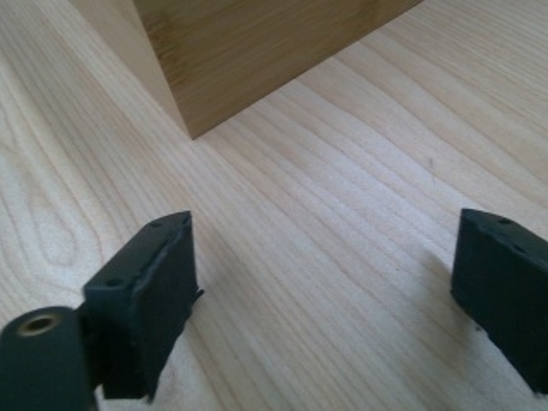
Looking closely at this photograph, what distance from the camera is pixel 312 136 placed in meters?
0.128

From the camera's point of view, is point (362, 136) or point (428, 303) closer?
point (428, 303)

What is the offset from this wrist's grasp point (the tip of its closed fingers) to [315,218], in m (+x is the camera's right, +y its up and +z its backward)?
(-0.001, 0.003, -0.002)

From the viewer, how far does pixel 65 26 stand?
0.166m

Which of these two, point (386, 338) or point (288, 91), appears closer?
point (386, 338)

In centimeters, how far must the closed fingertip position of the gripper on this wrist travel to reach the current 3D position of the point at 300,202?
1.0

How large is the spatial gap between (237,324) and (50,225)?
2.68 inches

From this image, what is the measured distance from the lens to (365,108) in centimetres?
13.2

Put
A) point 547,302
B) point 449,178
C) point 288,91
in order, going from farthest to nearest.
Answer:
point 288,91 → point 449,178 → point 547,302

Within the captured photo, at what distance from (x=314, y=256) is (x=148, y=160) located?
0.215ft

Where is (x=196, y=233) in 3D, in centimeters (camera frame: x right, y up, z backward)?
(-2.3, -0.9, -11.4)

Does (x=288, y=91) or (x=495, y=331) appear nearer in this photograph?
(x=495, y=331)

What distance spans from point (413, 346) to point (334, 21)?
11.1 cm

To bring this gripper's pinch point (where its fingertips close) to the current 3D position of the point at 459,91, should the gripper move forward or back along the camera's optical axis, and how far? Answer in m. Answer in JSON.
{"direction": "forward", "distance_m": 0.021}

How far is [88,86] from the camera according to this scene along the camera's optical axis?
0.484 ft

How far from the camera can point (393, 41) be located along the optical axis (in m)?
0.147

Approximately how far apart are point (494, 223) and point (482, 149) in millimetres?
55

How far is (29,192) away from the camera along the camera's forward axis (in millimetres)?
126

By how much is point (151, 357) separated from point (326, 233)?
0.061 metres

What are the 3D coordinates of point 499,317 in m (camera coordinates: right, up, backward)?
(0.044, -0.022, -0.070)

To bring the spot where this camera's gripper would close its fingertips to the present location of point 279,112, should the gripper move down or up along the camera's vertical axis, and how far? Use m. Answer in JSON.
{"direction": "up", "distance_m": 0.040}

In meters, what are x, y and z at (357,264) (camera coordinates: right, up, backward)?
(0.024, -0.017, -0.106)

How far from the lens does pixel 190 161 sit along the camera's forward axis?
127mm

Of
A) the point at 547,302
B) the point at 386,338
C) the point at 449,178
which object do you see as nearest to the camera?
the point at 547,302

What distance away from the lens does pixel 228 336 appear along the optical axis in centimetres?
9.9

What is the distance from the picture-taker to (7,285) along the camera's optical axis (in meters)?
0.111

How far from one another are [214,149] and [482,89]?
0.099 m
